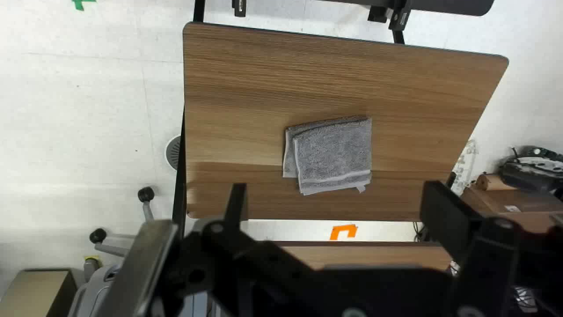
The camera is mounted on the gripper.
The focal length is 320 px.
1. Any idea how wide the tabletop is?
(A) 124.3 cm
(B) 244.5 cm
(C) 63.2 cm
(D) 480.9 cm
C
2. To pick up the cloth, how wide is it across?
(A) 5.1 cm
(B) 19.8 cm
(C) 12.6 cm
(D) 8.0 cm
B
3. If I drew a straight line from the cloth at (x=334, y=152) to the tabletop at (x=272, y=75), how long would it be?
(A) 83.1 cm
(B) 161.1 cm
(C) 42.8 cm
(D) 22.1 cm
D
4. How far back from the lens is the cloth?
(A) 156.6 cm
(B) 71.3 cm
B
